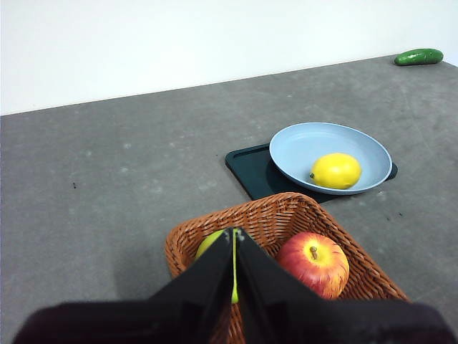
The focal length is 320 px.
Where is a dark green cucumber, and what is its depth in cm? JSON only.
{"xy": [418, 56], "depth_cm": 94.7}
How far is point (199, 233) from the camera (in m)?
0.379
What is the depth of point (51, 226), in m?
0.448
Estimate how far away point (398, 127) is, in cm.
68.6
